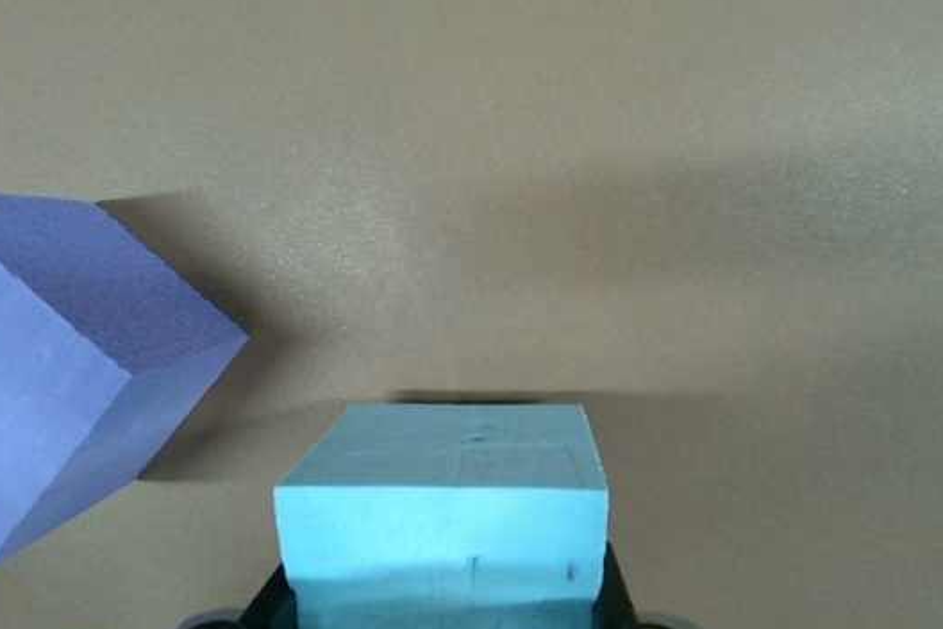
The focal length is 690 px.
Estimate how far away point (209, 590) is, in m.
0.213
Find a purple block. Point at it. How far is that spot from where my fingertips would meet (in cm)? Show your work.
Where the fingertips would meet: at (451, 598), depth ~ 16.4 cm
Purple block: at (70, 351), depth ~ 14.4 cm
Ahead = object depth - fingertip depth = 14.4 - 16.4 = -2.0 cm
Right of the fingertips ~ -7.8 cm
Down from the fingertips ~ -5.9 cm
Distance = sqrt(ahead**2 + right**2 + down**2) = sqrt((-2.0)**2 + (-7.8)**2 + (-5.9)**2) = 10.0 cm
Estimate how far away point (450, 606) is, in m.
0.127
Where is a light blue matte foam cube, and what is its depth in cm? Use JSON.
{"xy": [443, 529], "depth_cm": 12.5}
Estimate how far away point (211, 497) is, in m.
0.209
